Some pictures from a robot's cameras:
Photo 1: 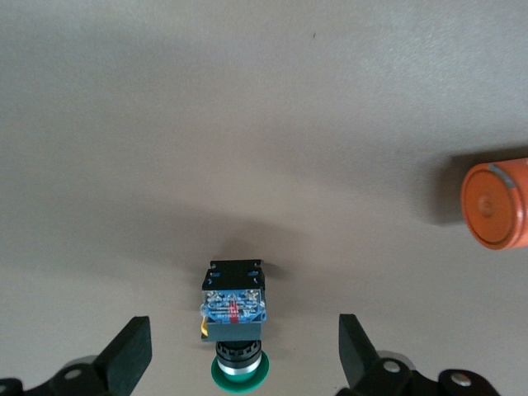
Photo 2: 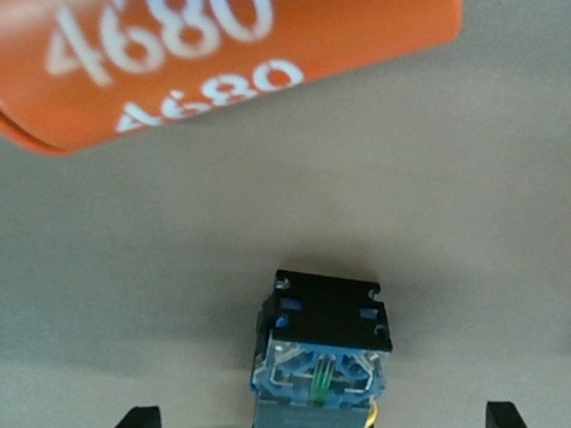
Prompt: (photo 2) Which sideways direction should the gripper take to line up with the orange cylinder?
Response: left

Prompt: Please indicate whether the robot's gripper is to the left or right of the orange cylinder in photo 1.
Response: left

